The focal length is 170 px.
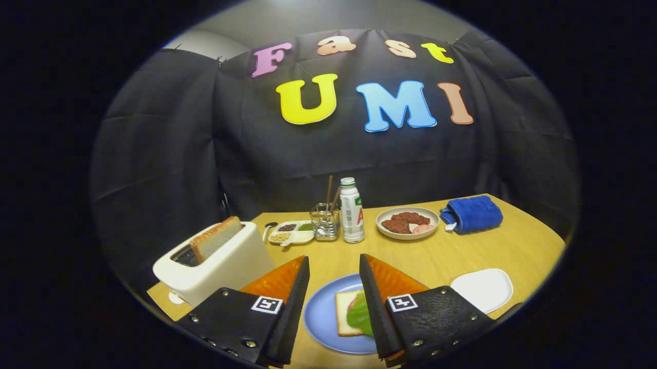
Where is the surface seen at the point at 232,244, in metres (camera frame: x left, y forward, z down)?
(0.149, 0.203, 0.091)

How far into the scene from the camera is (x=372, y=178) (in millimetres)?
760

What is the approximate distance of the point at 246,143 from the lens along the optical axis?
0.755m

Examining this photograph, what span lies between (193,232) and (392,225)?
931 mm

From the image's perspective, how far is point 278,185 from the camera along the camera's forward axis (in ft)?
2.649

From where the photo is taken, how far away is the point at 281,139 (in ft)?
2.463

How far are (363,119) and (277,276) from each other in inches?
30.39

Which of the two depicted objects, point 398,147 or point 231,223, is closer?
point 231,223

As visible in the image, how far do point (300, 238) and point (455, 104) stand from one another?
1.023m

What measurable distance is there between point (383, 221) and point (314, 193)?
1.245ft

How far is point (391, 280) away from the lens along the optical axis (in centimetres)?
9.1

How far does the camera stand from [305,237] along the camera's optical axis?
0.506m

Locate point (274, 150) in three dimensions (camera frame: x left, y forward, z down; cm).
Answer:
(28.7, 76.3, -22.5)

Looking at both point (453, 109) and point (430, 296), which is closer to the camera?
point (430, 296)

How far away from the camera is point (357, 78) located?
2.118 feet

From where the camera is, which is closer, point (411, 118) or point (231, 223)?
point (231, 223)

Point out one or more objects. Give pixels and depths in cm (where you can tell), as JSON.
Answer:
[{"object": "wooden table", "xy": [446, 255], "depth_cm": 31.5}, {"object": "blue plate", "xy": [321, 317]}, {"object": "folded blue towel", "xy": [472, 214], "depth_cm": 36.0}, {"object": "white tray", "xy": [485, 289]}, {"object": "white toaster", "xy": [215, 264], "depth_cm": 15.4}, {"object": "white bottle", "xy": [351, 211], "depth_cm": 44.0}]

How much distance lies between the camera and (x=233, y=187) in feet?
2.752
